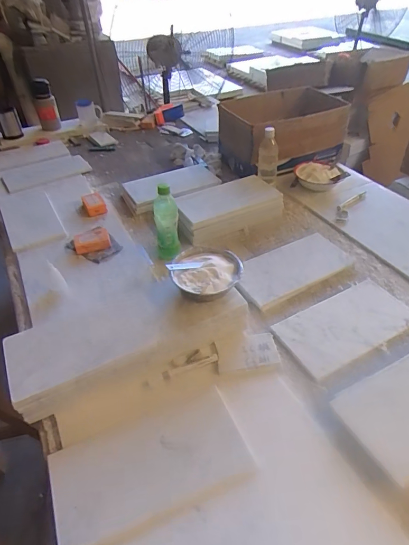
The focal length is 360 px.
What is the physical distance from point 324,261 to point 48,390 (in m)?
0.687

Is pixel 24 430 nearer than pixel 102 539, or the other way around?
pixel 102 539

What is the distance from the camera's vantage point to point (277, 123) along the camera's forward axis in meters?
1.171

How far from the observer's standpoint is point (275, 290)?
0.873m

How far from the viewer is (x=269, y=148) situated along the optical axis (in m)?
1.136

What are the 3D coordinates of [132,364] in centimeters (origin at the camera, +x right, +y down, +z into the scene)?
(-13.2, 17.0, 67.0)

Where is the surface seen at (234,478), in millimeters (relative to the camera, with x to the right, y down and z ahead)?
(47, 318, 561)

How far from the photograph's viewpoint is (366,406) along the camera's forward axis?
2.006 ft

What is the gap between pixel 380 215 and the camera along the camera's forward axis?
3.535ft

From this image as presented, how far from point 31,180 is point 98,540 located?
1.233 meters

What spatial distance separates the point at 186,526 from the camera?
0.525 meters

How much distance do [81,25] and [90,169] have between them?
1.539 metres

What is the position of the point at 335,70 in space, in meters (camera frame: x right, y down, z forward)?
(0.751, -1.161, 2.091)

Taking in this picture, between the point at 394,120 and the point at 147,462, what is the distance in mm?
2512

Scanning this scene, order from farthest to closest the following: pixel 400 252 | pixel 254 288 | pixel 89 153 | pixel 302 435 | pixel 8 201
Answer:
pixel 89 153 → pixel 8 201 → pixel 400 252 → pixel 254 288 → pixel 302 435

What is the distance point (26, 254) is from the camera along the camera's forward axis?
101.9 cm

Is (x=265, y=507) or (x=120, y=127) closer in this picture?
(x=265, y=507)

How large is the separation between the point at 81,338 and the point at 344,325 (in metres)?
0.553

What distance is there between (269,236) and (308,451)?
62.8 centimetres

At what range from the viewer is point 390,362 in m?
0.705

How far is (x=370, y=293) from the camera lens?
0.865 m

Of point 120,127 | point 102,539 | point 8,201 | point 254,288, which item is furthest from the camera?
point 120,127

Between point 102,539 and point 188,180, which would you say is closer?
point 102,539
